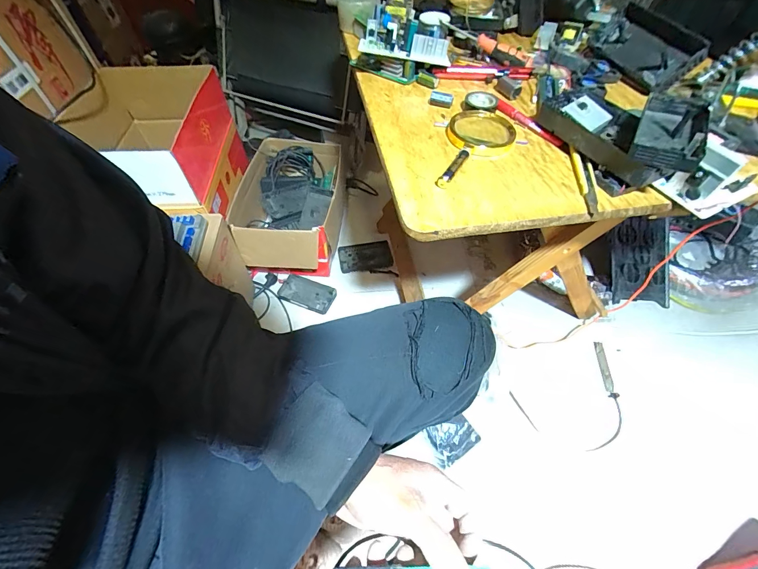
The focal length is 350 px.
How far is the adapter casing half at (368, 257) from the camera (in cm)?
107.1
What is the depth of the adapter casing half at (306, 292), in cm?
98.4
